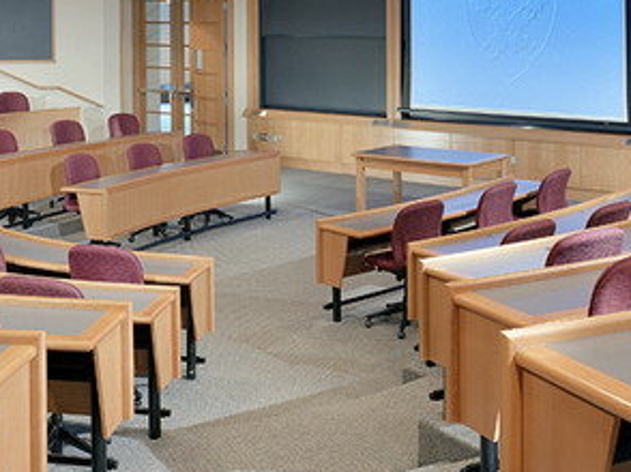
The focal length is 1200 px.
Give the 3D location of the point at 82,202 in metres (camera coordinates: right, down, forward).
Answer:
(-1.92, -0.27, 9.84)

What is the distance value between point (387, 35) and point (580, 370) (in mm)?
12931

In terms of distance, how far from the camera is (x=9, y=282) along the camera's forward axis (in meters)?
5.06

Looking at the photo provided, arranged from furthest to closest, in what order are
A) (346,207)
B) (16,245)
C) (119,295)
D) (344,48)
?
(344,48), (346,207), (16,245), (119,295)

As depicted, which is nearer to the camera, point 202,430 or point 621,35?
point 202,430

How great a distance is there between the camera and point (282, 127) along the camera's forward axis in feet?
52.6

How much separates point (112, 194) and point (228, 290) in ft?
4.64

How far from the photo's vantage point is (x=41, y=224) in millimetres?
11737

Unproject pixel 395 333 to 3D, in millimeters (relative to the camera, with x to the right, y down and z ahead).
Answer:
(528, 642, 7902)

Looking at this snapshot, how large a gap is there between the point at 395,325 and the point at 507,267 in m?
2.84

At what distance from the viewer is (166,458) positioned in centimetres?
543

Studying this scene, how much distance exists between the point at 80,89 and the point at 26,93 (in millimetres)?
736

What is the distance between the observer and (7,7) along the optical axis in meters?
16.4

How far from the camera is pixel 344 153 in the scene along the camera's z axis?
15.5 metres

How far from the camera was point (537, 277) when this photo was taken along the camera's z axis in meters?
4.40

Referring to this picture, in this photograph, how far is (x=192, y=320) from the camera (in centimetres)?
647

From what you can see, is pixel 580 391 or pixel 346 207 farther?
pixel 346 207

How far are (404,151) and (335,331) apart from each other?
445 centimetres

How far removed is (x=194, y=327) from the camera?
6.50 m

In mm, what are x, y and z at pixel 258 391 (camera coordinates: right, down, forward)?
(-314, 858, 6601)

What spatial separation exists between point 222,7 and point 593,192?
5900 millimetres

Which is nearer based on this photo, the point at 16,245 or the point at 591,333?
the point at 591,333

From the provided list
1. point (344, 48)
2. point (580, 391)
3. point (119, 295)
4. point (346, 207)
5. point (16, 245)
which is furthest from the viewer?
point (344, 48)
